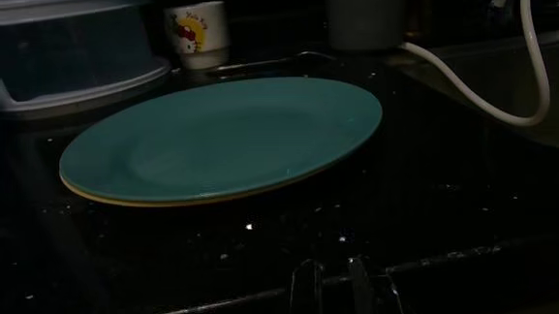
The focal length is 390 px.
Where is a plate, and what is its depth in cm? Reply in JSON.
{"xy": [226, 139], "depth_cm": 30.3}
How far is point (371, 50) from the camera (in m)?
0.545
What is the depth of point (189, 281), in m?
0.172
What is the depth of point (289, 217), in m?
0.207
